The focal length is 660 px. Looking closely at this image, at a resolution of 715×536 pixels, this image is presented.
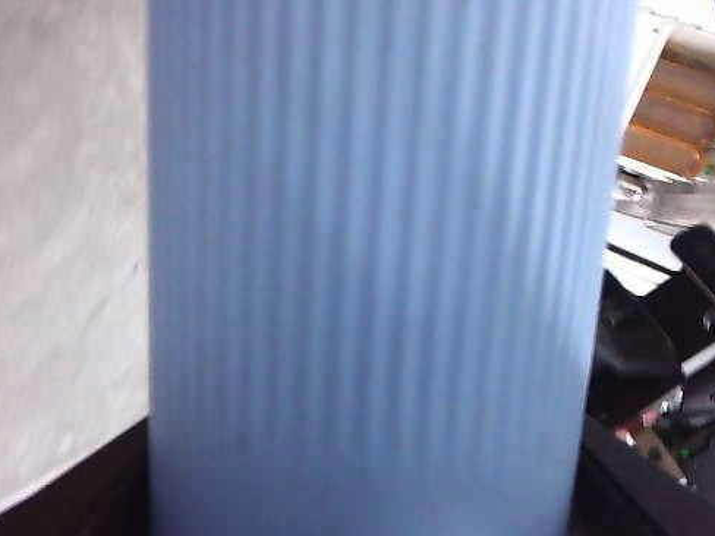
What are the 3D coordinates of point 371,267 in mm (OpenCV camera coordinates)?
(2, 0, 80)

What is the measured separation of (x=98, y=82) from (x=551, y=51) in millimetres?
235

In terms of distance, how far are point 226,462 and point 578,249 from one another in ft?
0.178

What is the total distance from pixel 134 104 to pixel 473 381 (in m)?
0.257

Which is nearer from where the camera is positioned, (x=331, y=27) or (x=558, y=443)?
(x=331, y=27)

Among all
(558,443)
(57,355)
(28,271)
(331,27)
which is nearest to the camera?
(331,27)

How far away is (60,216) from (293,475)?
236mm

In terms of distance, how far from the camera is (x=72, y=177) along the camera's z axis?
282 millimetres

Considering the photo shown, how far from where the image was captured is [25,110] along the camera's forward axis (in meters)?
0.240

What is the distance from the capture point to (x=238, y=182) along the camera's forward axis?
8.1cm

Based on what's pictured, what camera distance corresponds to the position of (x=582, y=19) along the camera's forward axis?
79 millimetres

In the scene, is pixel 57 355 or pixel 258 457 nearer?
pixel 258 457

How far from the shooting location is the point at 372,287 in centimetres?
8.1

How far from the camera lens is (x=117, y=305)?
0.364 meters

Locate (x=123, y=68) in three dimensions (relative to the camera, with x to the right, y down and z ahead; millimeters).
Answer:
(-98, -84, 281)

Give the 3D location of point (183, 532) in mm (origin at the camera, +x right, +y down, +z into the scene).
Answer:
(-24, 37, 95)

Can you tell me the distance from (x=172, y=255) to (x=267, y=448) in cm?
2.8

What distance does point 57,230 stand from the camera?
0.287 m

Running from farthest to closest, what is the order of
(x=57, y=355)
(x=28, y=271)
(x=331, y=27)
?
(x=57, y=355), (x=28, y=271), (x=331, y=27)

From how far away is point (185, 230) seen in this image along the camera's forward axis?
85 mm

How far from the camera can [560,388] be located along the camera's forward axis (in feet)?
0.305
